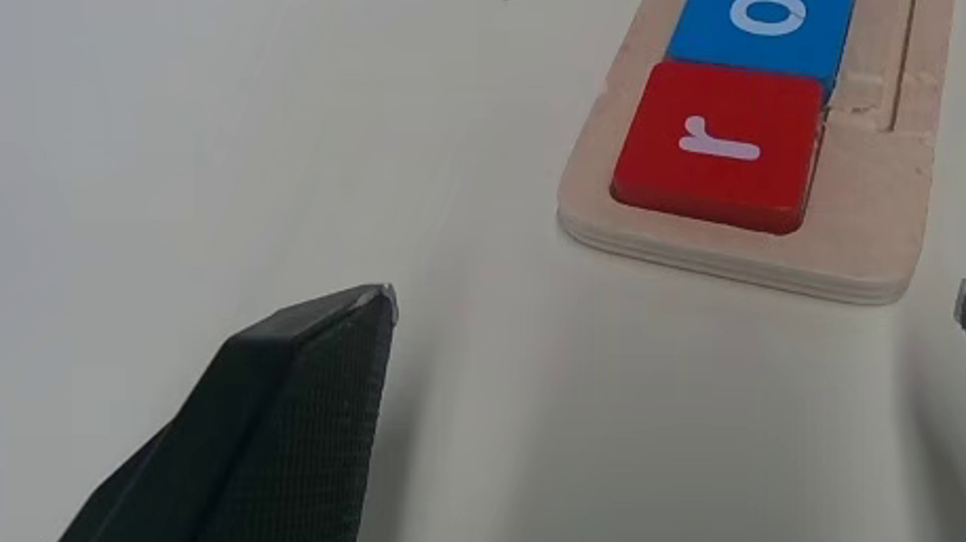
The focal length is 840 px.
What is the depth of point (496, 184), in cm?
15.1
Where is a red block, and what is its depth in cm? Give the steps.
Pixel: (722, 142)
Opposite edges: (631, 126), (814, 160)
Apparent span = √((814 - 631)² + (160 - 126)²) = 186 px
True span ≈ 3.1 cm
Depth = focal length × true span / apparent span = 840 × 3.1 / 186 = 14.0 cm
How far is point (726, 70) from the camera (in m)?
0.148
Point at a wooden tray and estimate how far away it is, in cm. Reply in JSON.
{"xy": [853, 252], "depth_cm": 12.8}
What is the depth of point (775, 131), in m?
0.138
